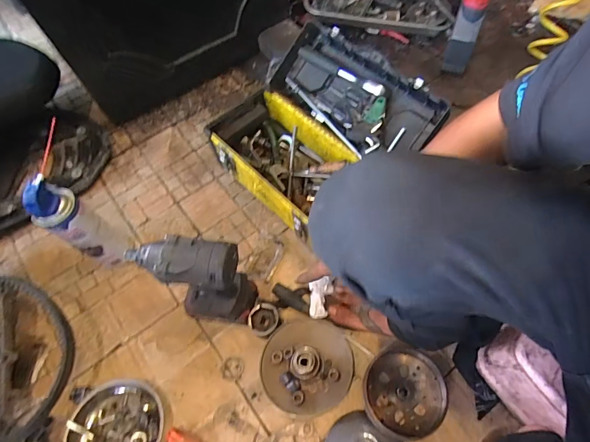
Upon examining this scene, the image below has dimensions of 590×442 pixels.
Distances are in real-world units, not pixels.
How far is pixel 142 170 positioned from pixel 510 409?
2.864 ft

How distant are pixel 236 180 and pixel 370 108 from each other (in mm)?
329

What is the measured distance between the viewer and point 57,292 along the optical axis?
0.787 meters

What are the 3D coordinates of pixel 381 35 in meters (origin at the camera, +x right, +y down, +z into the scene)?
(0.252, -0.533, 1.041)

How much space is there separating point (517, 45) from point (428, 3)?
0.903ft

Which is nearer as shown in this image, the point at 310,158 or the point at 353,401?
the point at 353,401

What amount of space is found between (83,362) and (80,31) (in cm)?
60.2

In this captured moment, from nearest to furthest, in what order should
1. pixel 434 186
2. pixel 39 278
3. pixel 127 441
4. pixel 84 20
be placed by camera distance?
pixel 434 186, pixel 127 441, pixel 84 20, pixel 39 278

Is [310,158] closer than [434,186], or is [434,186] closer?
[434,186]

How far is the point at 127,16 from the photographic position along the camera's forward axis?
0.826 m

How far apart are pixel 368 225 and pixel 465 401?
1.720ft

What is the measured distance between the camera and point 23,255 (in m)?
0.836

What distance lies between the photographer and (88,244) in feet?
2.314

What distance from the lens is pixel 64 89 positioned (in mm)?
1047

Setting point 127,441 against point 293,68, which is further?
point 293,68

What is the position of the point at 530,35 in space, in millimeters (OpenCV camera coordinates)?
(681, -536, 995)

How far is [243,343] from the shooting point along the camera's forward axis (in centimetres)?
69.2

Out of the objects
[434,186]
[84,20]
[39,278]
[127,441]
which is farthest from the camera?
[39,278]

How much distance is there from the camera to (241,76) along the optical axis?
3.275ft

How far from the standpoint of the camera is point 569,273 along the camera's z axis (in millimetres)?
303

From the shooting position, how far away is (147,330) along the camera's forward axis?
0.737 meters

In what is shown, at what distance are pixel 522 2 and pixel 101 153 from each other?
4.143 ft

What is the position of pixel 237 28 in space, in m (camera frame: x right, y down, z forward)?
(-0.135, -0.472, 0.926)
